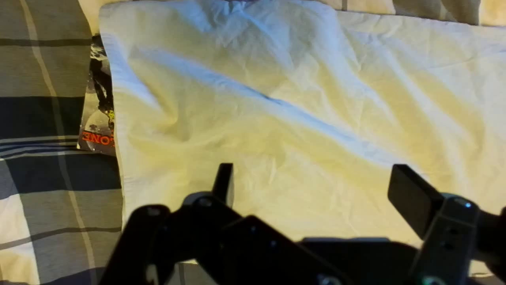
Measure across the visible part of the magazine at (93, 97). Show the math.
True size ≈ 16.8 cm
Opposite edges: (91, 38), (96, 153)
Apparent size = sqrt((96 - 91)^2 + (153 - 38)^2) = 115 px
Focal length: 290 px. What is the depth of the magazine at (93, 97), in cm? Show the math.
Depth = focal length * true size / apparent size = 290 * 16.8 / 115 = 42.4 cm
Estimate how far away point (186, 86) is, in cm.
42.0
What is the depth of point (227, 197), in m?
0.129
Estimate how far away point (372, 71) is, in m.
0.421
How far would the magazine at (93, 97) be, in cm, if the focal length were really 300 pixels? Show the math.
Depth = focal length * true size / apparent size = 300 * 16.8 / 115 = 43.8 cm
